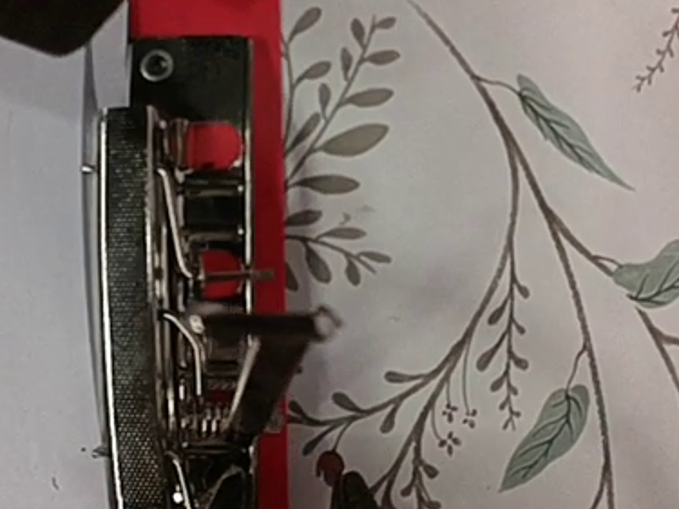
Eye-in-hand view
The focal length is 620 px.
Compute the depth of the surface at x=625, y=67 in camera coordinates. A rough figure will do. Tell me briefly. -> It's 11 cm away.
Is distance camera to the surface at x=435, y=468 smaller than 23 cm? (yes/no) -> yes
Can you tell how far the surface at x=203, y=307 is from the camera? A rough figure will do. Tell me briefly. -> Estimated at 9 cm.
How far away does the surface at x=263, y=453 sit from the point where this was shot? A rough figure will do. Tell me briefly. -> The camera is 11 cm from the surface at x=263, y=453.
distance from camera to the surface at x=214, y=415? A rough figure will do. Tell me briefly. -> I'd estimate 9 cm.
Find the distance between the surface at x=435, y=468 and the surface at x=625, y=67. A rough figure will do. Tell me briefly. -> Estimated: 8 cm.
